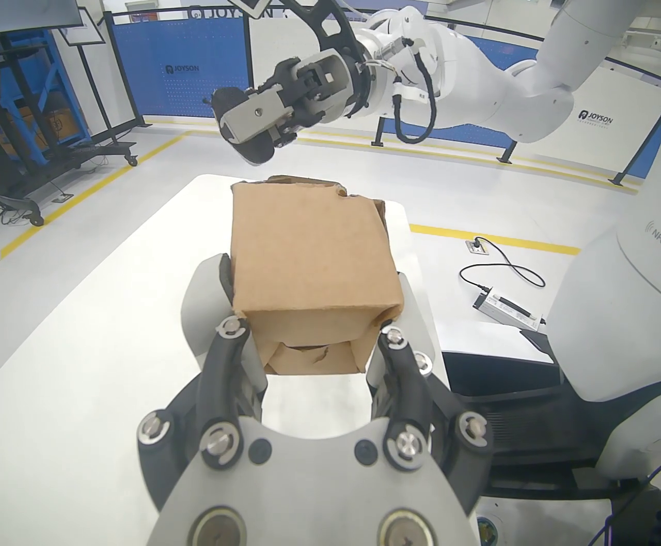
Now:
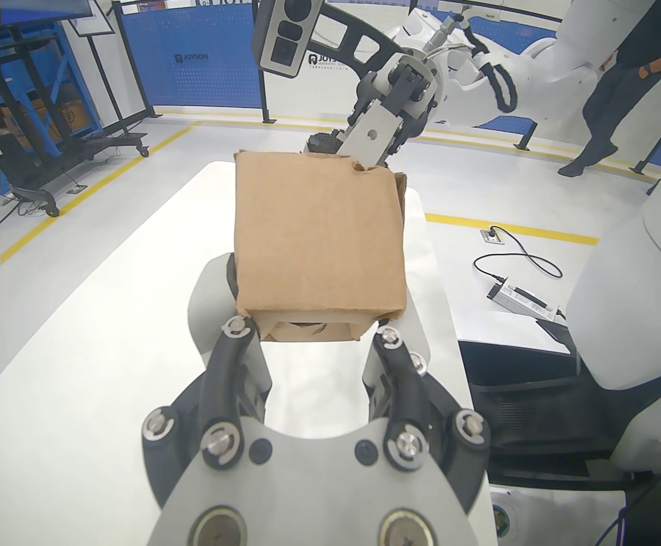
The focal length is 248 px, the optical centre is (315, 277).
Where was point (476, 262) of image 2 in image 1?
[462, 273]
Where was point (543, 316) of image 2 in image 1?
[527, 325]
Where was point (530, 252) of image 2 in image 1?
[513, 262]
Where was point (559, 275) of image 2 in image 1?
[541, 284]
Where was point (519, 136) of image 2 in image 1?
[502, 150]
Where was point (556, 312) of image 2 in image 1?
[540, 321]
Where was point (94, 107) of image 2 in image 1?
[82, 115]
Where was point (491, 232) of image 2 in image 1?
[476, 243]
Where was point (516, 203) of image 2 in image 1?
[499, 215]
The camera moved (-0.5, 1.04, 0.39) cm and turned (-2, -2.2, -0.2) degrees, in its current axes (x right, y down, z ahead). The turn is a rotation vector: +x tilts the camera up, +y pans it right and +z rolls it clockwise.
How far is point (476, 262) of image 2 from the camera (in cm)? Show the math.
In image 1: (462, 273)
Lens distortion: small
With the camera's turn undone = (462, 273) rotated by (2, 2.2, 0.2) degrees = (475, 265)
Shift in y = 265 - 262 = 3 px, too small to triangulate
Depth by eye ≈ 135.4 cm
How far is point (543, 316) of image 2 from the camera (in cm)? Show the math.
In image 1: (527, 325)
Lens distortion: too large to triangulate
Depth by eye ≈ 102.5 cm
